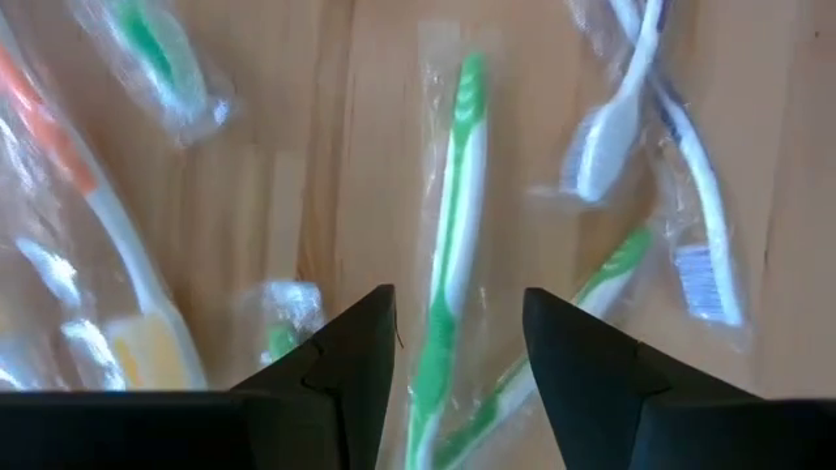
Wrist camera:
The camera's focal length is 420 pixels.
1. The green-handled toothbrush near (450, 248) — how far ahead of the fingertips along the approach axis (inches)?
1.0
